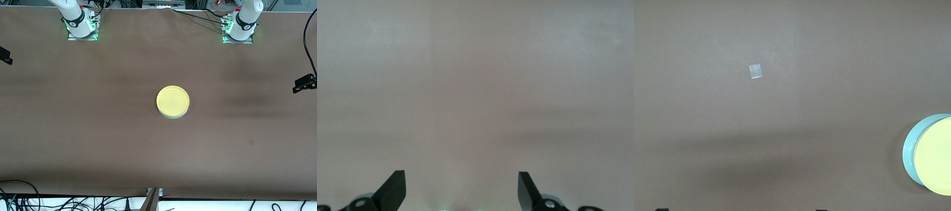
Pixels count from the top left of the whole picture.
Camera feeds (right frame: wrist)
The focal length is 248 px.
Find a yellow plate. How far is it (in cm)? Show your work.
Pixel: (941, 156)
Opposite edges: (937, 122), (937, 192)
Apparent size = 192 - 122 = 70 px
Real size ~ 16.1 cm
Distance = focal length * real size / apparent size = 248 * 16.1 / 70 = 57.0 cm
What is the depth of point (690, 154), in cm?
56.7
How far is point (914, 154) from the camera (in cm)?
54.9
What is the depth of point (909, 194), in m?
0.600
